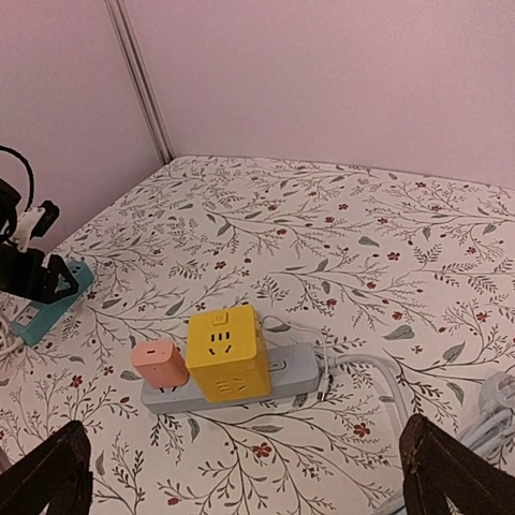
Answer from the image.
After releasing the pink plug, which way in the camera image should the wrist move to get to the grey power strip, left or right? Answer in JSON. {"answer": "right"}
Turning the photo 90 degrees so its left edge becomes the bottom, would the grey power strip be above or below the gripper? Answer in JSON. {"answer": "above"}
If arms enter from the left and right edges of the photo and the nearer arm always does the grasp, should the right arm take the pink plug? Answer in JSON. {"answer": "no"}
